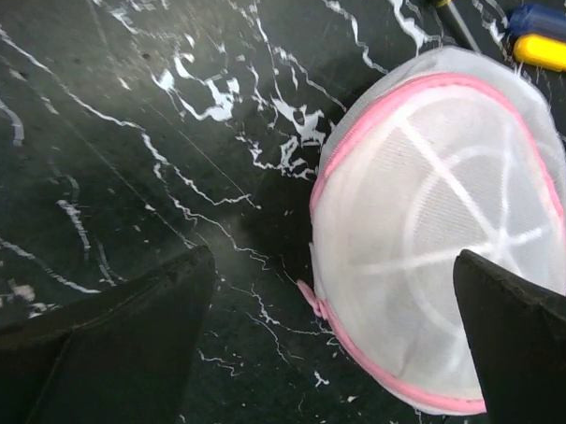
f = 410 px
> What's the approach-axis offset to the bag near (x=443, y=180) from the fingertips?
~1.5 inches
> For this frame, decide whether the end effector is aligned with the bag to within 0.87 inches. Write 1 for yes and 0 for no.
0
